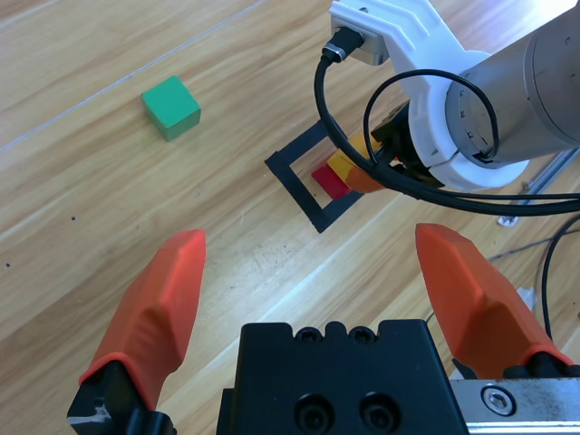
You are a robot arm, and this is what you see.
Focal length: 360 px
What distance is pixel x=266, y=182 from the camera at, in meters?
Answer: 0.396 m
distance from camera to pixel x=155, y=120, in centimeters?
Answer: 34.3 cm
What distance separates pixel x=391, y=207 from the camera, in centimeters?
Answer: 43.6 cm
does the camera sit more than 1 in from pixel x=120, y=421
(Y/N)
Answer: Y
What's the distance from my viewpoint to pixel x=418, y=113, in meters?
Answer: 0.223 m
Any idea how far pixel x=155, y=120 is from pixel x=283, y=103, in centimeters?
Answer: 14.5 cm
